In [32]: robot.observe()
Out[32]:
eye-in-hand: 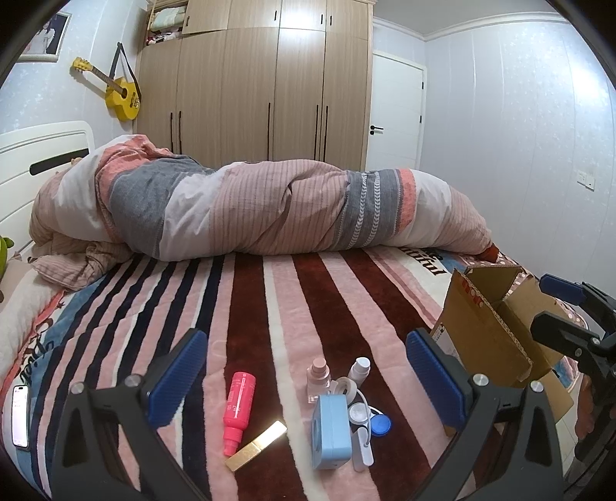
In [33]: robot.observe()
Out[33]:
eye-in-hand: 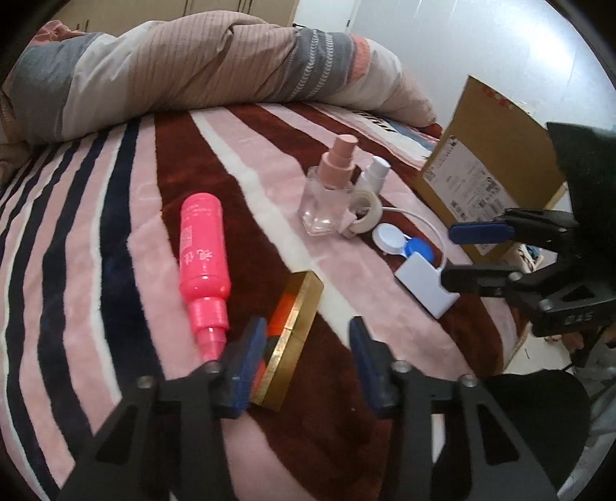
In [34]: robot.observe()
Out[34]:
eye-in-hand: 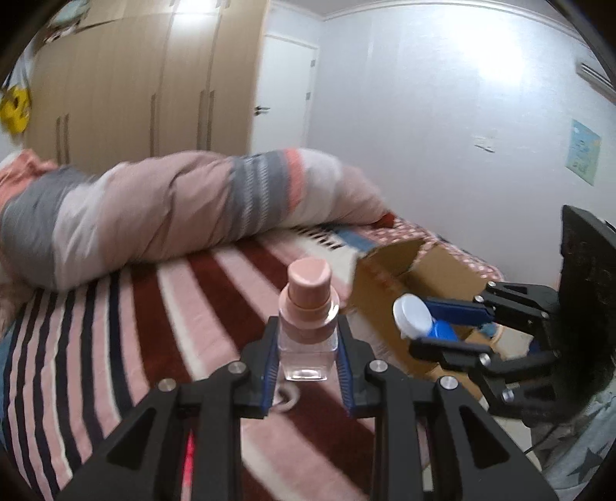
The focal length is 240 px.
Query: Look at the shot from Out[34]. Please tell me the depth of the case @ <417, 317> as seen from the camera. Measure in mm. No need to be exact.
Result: 131
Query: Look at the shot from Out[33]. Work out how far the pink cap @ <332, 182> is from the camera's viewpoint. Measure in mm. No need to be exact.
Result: 165
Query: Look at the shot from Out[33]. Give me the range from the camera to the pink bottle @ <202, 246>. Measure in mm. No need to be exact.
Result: 135
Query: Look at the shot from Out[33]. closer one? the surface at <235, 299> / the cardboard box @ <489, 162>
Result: surface at <235, 299>
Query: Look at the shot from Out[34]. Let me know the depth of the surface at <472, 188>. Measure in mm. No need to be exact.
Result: 1514
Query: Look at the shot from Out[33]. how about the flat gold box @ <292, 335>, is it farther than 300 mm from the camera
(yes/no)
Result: No
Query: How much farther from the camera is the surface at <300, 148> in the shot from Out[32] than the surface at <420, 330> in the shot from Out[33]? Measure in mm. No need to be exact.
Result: 1734
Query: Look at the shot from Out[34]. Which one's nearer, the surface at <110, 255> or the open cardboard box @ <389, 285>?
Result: open cardboard box @ <389, 285>
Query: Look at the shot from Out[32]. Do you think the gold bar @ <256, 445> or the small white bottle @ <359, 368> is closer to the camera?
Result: gold bar
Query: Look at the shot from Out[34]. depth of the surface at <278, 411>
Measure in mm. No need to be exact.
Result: 266
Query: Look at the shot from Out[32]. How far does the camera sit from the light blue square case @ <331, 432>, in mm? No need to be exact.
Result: 179
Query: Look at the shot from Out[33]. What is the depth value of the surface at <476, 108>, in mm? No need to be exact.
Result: 164
